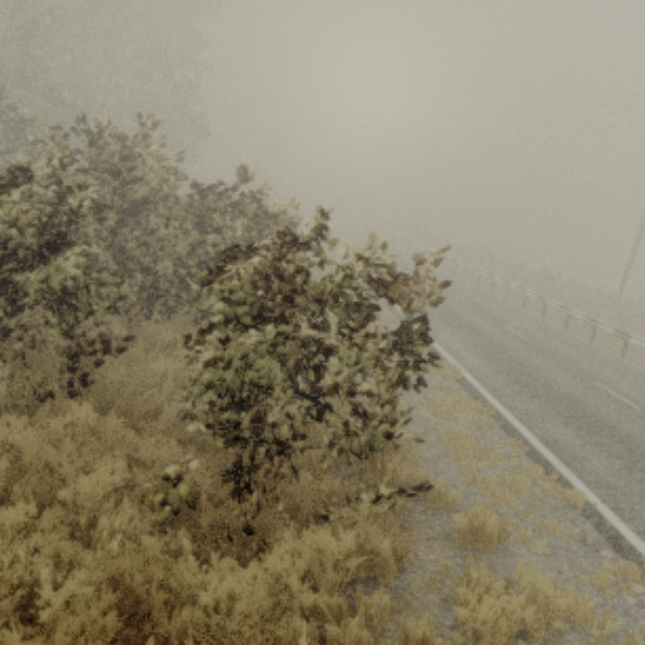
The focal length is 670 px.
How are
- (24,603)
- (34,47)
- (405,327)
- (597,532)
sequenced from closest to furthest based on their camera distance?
(24,603) → (405,327) → (597,532) → (34,47)

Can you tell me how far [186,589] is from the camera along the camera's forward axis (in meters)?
5.36

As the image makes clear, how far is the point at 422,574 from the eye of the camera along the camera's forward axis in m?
6.61

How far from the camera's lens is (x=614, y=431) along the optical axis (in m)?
12.1

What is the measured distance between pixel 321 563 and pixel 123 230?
24.1ft

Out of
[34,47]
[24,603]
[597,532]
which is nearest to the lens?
[24,603]

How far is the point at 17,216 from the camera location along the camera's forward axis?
7.33 meters

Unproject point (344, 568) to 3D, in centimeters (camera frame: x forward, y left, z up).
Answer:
(613, -20, -202)

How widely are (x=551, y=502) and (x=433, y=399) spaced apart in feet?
11.4

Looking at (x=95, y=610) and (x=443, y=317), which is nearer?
(x=95, y=610)

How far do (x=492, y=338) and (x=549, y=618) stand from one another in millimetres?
12824

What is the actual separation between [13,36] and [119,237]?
17245 millimetres

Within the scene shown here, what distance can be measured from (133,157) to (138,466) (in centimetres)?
609

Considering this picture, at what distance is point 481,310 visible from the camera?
78.0 ft

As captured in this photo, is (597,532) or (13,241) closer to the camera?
(13,241)

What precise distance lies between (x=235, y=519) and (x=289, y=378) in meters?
1.45

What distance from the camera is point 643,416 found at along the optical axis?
1368 cm

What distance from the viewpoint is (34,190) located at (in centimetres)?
778

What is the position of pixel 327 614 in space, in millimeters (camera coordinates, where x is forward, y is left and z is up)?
(5574, -56, -2172)

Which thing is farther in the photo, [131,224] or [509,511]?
[131,224]

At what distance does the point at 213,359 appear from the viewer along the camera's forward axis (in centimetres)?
605

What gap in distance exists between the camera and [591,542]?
8043mm

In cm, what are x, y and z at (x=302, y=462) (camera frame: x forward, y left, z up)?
(813, 21, -154)
